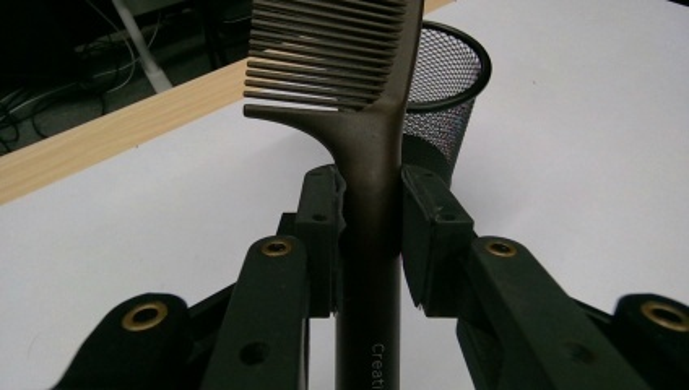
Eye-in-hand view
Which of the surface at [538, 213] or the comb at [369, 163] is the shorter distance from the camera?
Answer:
the comb at [369, 163]
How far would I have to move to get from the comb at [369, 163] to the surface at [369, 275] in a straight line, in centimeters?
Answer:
about 3.1 centimeters
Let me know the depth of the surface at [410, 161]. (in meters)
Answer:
about 0.204 meters
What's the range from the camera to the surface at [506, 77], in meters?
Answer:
about 0.343 meters
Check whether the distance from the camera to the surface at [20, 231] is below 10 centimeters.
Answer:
no
